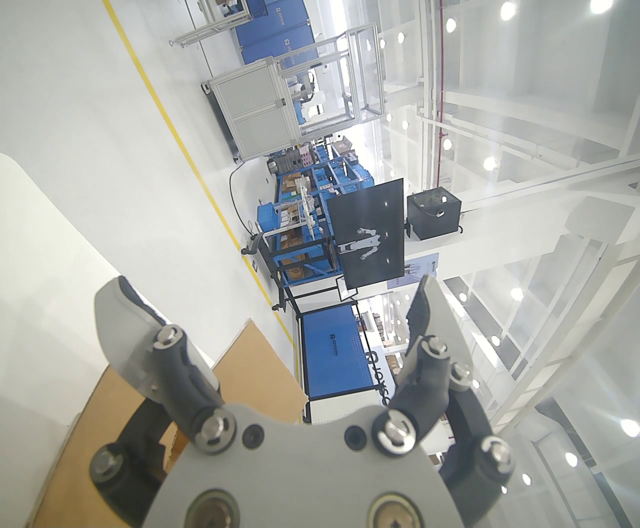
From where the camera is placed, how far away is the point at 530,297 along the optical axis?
419.2 cm

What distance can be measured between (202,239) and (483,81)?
5.31 m

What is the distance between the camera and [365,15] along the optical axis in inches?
185.97

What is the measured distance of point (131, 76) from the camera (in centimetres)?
146.7

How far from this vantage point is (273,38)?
465.3 centimetres

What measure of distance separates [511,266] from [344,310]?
3.28 meters

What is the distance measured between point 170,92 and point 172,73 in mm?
261

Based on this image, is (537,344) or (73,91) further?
(537,344)

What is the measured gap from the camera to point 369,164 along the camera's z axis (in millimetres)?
6104

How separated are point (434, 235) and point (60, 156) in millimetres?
4080

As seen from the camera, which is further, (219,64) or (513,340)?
(513,340)

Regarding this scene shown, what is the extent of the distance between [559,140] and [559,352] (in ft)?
11.20

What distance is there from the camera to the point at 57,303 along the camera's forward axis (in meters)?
0.29

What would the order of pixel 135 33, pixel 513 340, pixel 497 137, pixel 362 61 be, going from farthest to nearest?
pixel 513 340, pixel 497 137, pixel 362 61, pixel 135 33

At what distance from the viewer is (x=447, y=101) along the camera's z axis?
4.49 m

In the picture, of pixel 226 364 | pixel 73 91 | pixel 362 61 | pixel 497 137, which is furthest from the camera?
pixel 497 137

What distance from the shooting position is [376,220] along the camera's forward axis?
2.63m

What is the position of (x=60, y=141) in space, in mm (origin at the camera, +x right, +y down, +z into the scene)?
(-1046, -541, 929)

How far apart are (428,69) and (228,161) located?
4433mm

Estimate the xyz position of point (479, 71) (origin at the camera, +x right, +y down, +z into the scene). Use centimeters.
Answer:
(302.4, -343.5, 386.5)

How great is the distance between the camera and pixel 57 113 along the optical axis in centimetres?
93.2

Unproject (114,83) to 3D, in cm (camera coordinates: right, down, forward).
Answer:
(-113.1, -109.5, 130.7)

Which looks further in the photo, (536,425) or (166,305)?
(536,425)
